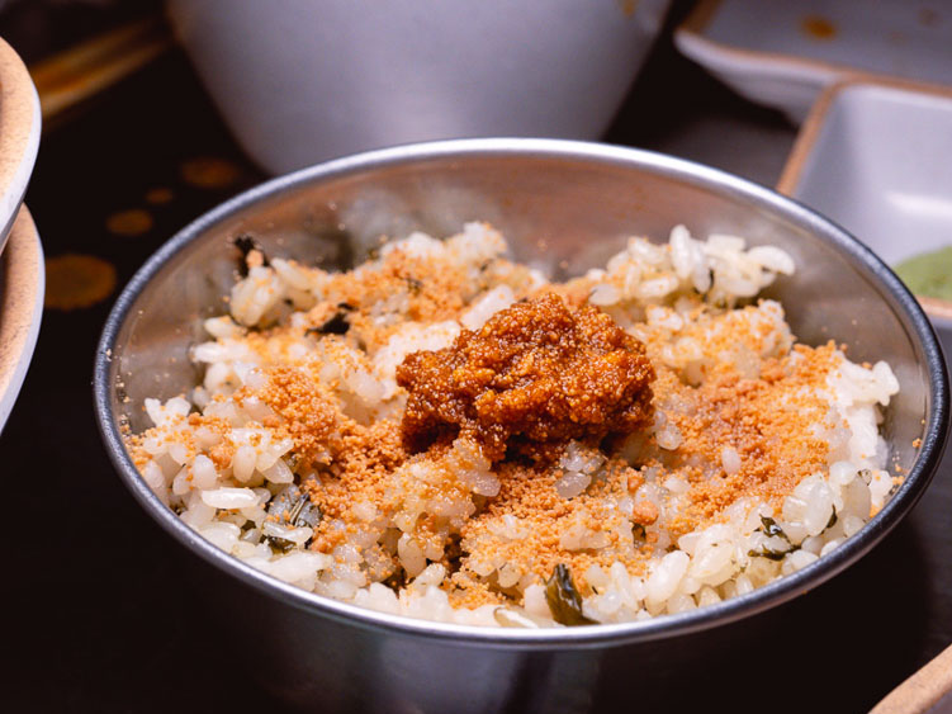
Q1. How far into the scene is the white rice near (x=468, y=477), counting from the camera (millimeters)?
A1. 216 mm or so.

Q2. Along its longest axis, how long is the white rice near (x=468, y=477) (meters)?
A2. I'd say 0.10 m.

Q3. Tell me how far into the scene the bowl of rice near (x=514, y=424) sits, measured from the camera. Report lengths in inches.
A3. Roughly 9 in.

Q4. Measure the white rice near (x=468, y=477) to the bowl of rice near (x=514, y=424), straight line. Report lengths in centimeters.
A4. approx 1 cm

